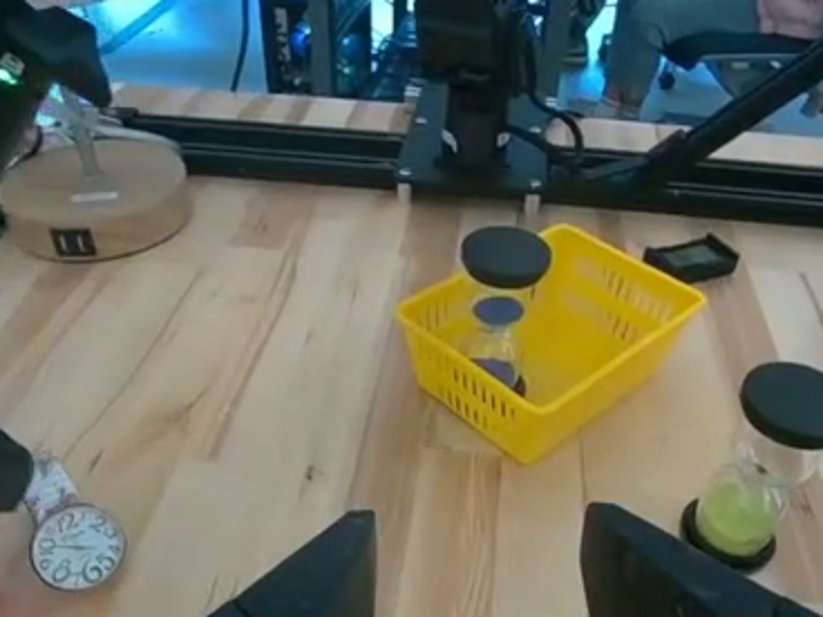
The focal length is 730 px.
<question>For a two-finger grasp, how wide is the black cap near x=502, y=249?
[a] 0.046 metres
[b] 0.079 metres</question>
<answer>[a] 0.046 metres</answer>
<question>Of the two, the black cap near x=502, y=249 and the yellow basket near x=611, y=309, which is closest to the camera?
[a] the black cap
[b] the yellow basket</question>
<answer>[a] the black cap</answer>
